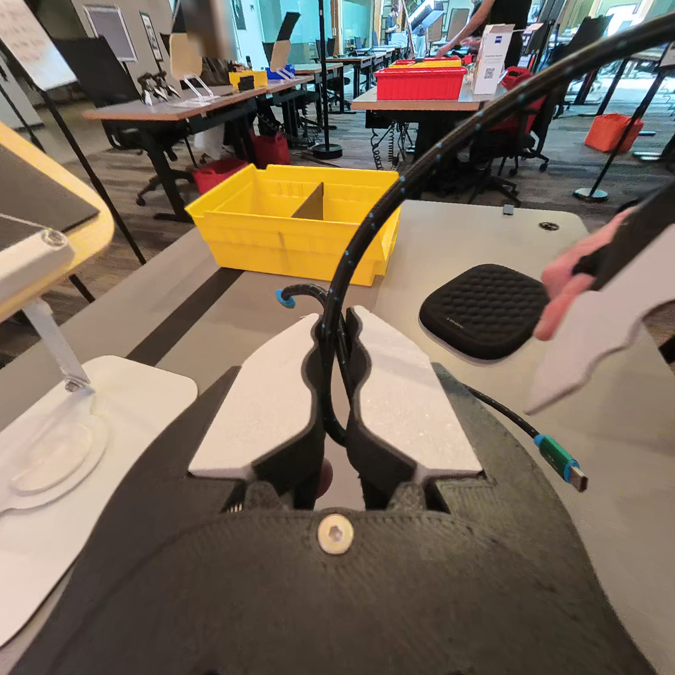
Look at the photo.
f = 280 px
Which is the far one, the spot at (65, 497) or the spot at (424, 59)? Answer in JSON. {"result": "spot at (424, 59)"}
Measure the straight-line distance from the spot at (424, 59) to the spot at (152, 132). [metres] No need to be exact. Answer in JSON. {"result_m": 1.9}
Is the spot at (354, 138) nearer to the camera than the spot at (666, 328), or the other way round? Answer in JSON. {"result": "spot at (666, 328)"}
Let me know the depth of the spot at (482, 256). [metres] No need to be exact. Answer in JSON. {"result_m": 0.5}
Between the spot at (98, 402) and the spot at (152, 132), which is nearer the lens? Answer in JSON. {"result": "spot at (98, 402)"}
